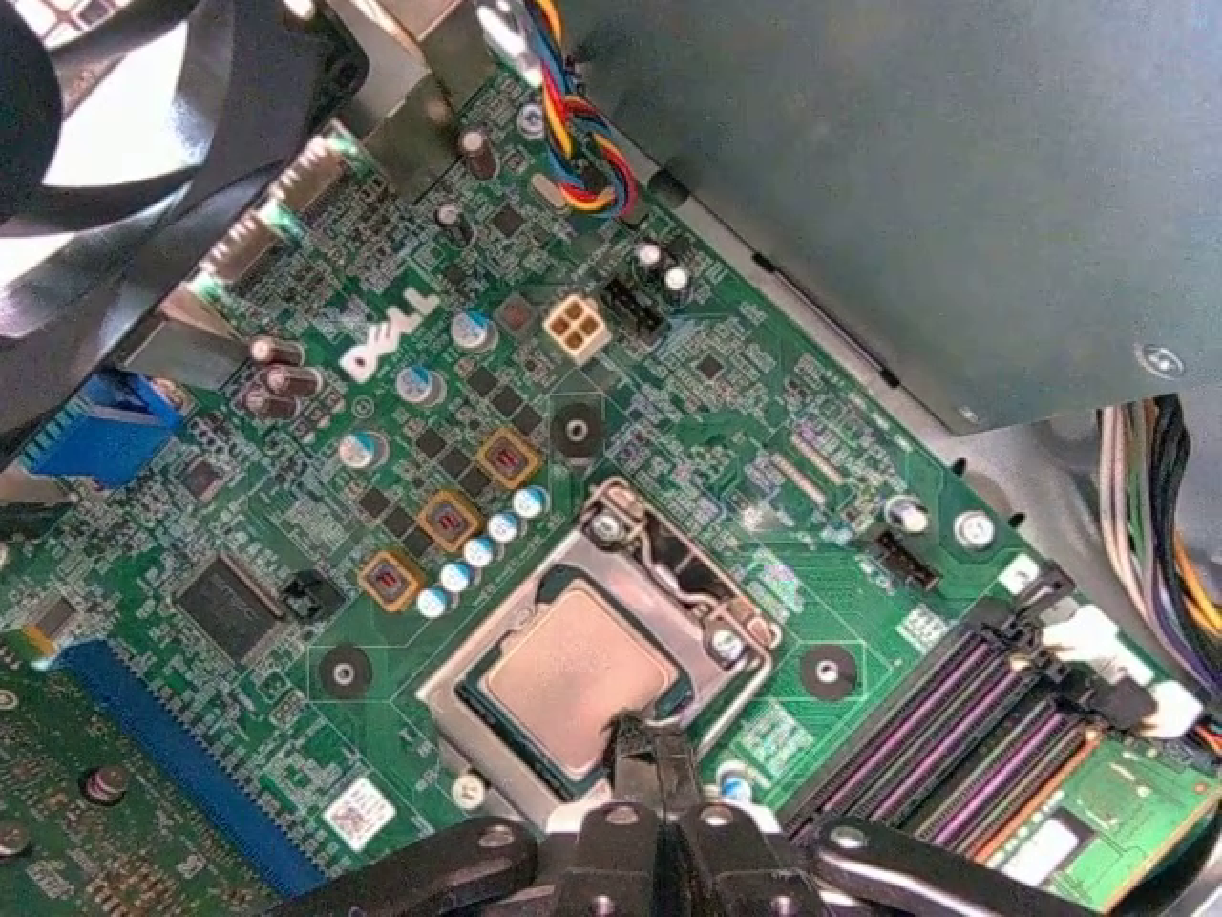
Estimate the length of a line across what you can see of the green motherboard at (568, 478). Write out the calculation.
Physical span ≈ 16.3 cm
Edge pixels: (264, 813), (746, 283)
Span in pixels = sqrt((746 - 264)^2 + (813 - 283)^2) = 716 px
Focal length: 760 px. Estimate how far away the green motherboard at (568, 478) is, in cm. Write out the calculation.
Depth = focal length * physical span / span in pixels = 760 * 16.3 / 716 = 17.3 cm
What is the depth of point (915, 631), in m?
0.165
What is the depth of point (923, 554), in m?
0.164
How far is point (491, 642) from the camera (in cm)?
16.5
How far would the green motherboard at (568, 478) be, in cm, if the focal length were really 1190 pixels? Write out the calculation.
Depth = focal length * physical span / span in pixels = 1190 * 16.3 / 716 = 27.1 cm
